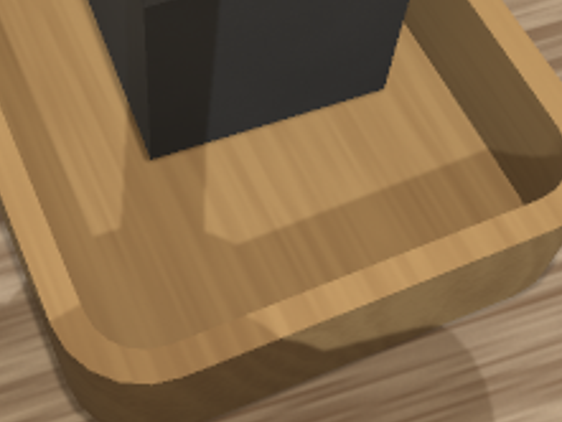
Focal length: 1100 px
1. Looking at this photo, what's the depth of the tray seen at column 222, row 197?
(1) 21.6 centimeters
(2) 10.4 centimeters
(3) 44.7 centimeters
1
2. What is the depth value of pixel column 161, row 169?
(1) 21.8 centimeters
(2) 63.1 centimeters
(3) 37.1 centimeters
1
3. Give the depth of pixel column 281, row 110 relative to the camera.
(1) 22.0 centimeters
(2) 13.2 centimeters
1
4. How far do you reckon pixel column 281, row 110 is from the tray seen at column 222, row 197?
2.1 centimeters
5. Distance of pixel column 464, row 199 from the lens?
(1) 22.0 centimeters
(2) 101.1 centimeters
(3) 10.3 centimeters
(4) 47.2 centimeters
1
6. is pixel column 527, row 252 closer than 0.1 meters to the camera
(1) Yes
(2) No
2
